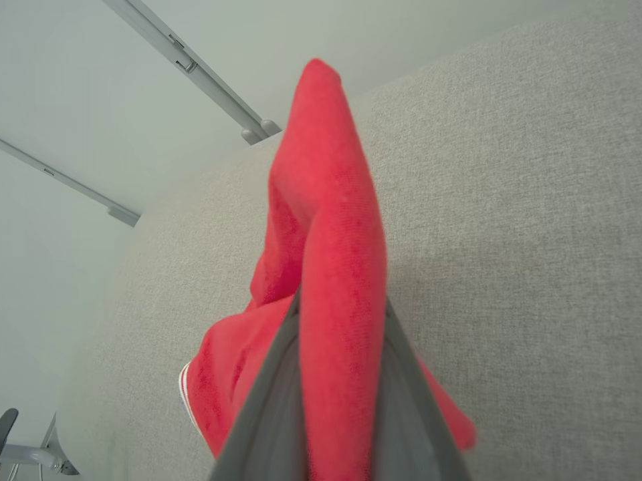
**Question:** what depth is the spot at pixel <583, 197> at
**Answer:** about 16.3 centimeters

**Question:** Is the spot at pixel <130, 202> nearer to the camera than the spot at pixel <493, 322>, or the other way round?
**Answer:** the spot at pixel <493, 322>

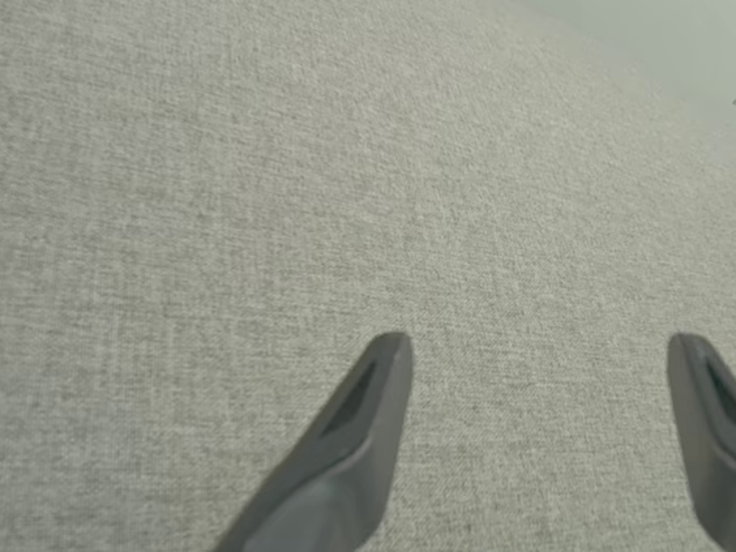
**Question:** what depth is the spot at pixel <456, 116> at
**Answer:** about 24.2 centimeters

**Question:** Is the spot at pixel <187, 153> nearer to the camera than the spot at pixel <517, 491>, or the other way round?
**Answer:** the spot at pixel <517, 491>

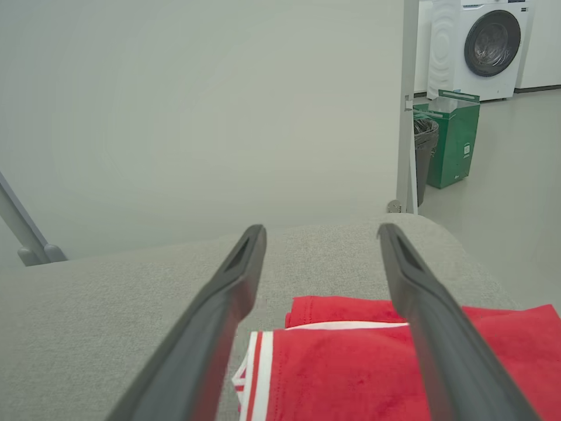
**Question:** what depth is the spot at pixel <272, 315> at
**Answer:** about 29.8 centimeters

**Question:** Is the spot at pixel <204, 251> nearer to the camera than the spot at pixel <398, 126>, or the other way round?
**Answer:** the spot at pixel <204, 251>

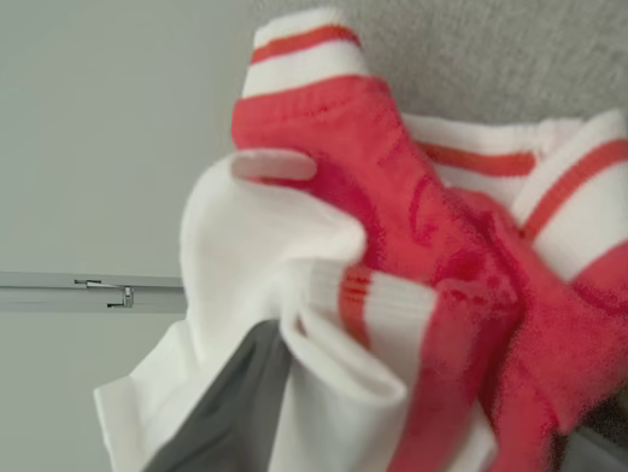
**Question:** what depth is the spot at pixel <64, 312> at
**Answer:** about 86.1 centimeters

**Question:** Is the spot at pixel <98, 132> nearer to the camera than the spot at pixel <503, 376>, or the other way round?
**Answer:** the spot at pixel <503, 376>

